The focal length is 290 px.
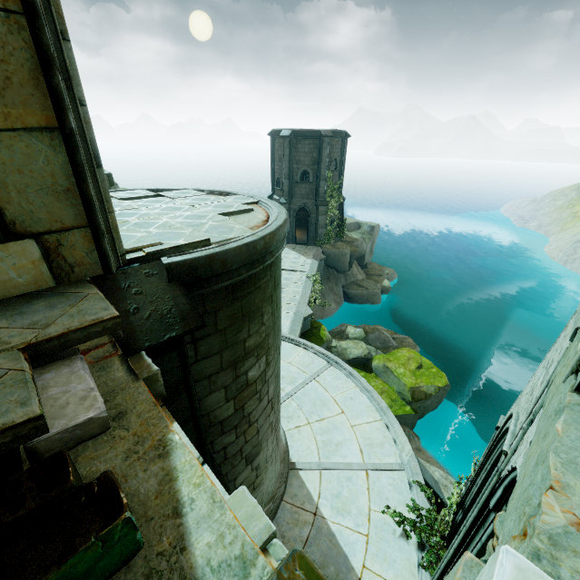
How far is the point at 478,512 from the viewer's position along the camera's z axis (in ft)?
13.4

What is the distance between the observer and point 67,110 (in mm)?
2193

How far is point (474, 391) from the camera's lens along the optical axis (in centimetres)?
2790

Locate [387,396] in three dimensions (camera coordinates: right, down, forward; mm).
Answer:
(5120, 5577, 15327)

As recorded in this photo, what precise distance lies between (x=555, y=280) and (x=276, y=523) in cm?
4620

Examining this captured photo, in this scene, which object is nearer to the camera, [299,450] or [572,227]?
[299,450]

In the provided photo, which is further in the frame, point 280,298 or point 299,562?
point 280,298

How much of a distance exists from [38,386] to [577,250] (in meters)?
53.6

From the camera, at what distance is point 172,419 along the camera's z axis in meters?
2.57

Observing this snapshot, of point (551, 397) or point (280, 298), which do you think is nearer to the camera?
point (551, 397)

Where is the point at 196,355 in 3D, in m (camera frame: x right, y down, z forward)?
(-1.40, 0.97, 4.35)

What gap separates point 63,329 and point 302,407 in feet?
34.2

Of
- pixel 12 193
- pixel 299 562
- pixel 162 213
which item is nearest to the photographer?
pixel 299 562

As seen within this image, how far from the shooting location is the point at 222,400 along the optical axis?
5.08 m

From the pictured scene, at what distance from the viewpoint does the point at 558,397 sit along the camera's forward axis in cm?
218

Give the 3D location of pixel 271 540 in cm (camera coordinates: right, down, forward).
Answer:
(-11, 158, 184)

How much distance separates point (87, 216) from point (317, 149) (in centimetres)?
2533

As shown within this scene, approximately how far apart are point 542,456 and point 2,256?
13.3 feet

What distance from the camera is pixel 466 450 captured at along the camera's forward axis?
16430 millimetres

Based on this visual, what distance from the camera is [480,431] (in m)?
22.6

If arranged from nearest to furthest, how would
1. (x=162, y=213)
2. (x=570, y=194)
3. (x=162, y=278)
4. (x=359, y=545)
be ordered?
(x=162, y=278) → (x=162, y=213) → (x=359, y=545) → (x=570, y=194)

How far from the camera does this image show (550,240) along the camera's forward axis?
47.2m

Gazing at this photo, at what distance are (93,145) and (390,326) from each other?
99.8 ft
